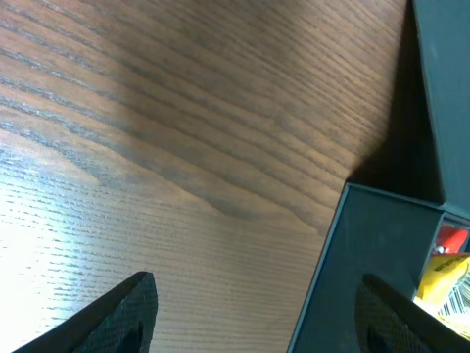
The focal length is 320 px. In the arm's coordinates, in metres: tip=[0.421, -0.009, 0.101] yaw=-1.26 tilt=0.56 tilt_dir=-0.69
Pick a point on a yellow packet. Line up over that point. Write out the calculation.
Yellow packet: pixel (464, 295)
Where the gripper would land: (165, 204)
Error right in the picture: about 0.169 m
Error up in the picture: about -0.059 m
Picture right, in the arm's axes = (cos(yaw), sin(yaw)) = (cos(-1.26), sin(-1.26)) = (0.306, -0.952)
Picture up, in the arm's axes = (-sin(yaw), cos(yaw)) = (0.952, 0.306)
Move = error right * picture right + error up * picture up = 0.169 * (0.306, -0.952) + (-0.059) * (0.952, 0.306) = (-0.004, -0.179) m
New position = tip + move = (0.421, -0.009) + (-0.004, -0.179) = (0.417, -0.188) m
Length of the move = sqrt((-0.004)^2 + (-0.179)^2) = 0.179 m
Lined up already (within 0.02 m)? 0.179 >= 0.02, so no
